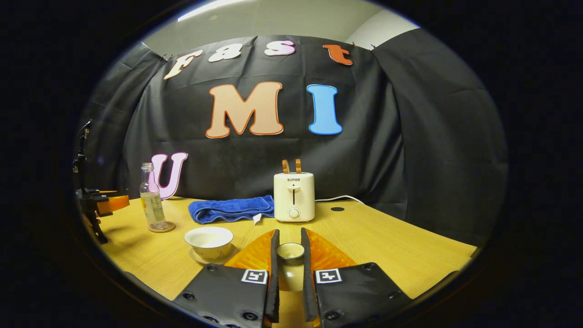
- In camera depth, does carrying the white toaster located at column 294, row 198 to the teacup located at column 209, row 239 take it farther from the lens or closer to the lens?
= closer
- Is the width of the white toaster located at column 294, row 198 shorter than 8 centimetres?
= no
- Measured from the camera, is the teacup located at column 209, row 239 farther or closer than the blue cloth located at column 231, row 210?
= closer
